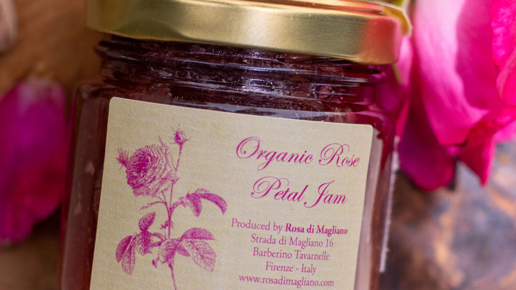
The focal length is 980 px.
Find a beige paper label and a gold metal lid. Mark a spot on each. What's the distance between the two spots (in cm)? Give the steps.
Beige paper label: pixel (230, 217), depth ≈ 16.6 cm
Gold metal lid: pixel (245, 17), depth ≈ 16.3 cm
Gap across the image ≈ 3.3 cm
Depth gap = 16.6 - 16.3 = 0.3 cm
Total distance = sqrt(gap across the image^2 + depth gap^2) = sqrt(3.3^2 + 0.3^2) = 3.3 cm
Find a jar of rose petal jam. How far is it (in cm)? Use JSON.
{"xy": [229, 171], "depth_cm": 16.5}
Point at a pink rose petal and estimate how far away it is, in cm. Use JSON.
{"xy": [470, 46], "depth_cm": 18.6}
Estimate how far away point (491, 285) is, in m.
0.218
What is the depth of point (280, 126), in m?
0.166
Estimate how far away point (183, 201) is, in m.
0.166
